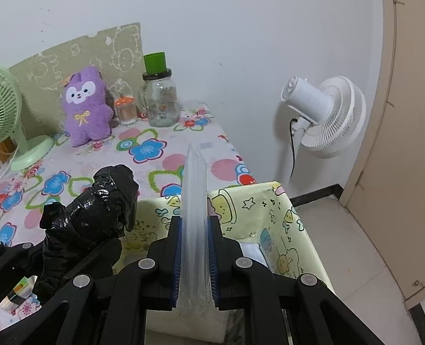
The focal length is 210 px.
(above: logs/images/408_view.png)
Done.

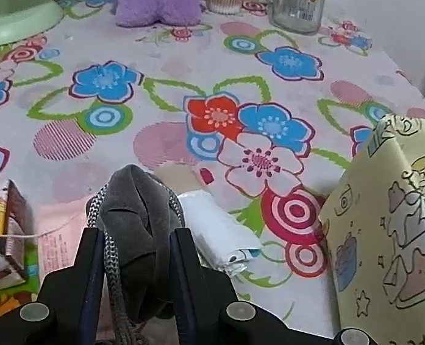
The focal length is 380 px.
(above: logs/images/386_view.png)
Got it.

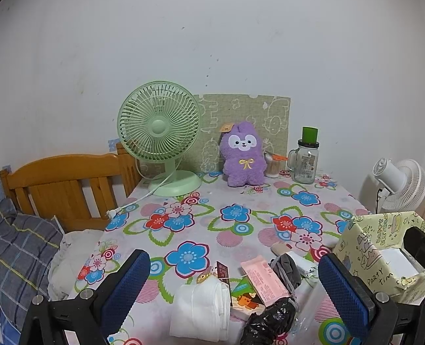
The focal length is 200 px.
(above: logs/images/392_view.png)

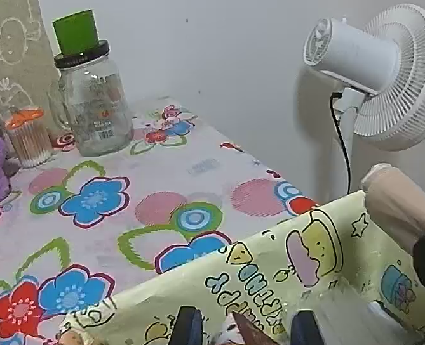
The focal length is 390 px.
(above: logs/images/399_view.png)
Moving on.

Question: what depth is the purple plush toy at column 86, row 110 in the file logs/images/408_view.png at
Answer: 44.5 centimetres from the camera.

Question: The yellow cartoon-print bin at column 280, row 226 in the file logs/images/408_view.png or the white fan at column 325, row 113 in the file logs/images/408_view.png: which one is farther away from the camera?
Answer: The white fan is deeper.

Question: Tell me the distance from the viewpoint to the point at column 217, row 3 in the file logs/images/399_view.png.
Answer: It's 64.0 centimetres away.

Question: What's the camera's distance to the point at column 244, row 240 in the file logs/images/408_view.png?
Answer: The camera is 24.4 centimetres from the point at column 244, row 240 in the file logs/images/408_view.png.

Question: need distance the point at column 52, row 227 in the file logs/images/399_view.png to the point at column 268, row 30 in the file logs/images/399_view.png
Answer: Around 53.2 centimetres.

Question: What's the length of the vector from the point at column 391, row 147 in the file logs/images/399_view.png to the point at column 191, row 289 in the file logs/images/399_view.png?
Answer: roughly 60.5 centimetres

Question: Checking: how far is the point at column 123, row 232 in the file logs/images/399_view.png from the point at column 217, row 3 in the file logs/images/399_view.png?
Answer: Looks like 45.7 centimetres.

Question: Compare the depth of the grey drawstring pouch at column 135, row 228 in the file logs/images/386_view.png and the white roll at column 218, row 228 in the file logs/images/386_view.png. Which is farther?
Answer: The white roll.

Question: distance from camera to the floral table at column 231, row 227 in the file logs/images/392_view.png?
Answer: Around 43.1 centimetres.

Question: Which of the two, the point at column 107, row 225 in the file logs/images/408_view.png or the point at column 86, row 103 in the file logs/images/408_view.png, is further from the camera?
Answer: The point at column 86, row 103 in the file logs/images/408_view.png, by depth.

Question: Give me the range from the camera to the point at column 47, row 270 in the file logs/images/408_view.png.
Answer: Approximately 8.3 centimetres.

